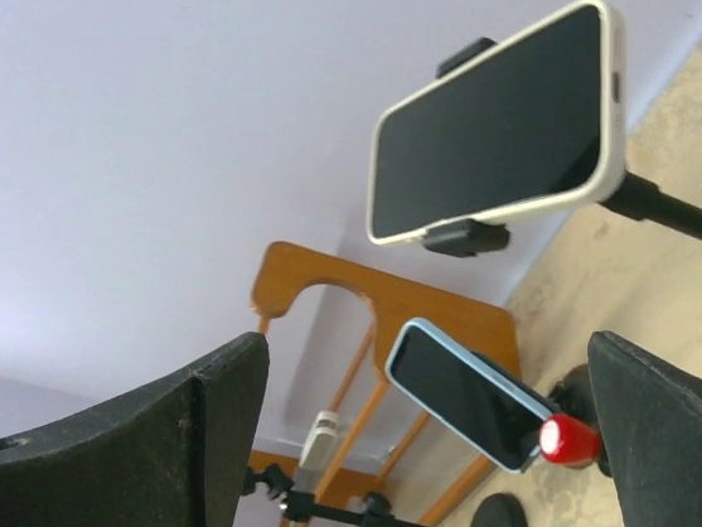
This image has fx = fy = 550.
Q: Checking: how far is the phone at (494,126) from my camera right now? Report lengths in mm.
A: Close to 220 millimetres.
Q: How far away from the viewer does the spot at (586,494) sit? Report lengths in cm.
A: 42.2 centimetres or so.
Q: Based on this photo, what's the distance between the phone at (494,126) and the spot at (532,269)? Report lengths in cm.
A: ~46.6 centimetres
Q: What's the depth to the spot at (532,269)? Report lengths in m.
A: 0.651 metres from the camera.
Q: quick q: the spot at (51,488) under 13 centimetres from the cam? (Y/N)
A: Y
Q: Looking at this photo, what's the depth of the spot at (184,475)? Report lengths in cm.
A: Depth: 10.3 centimetres.
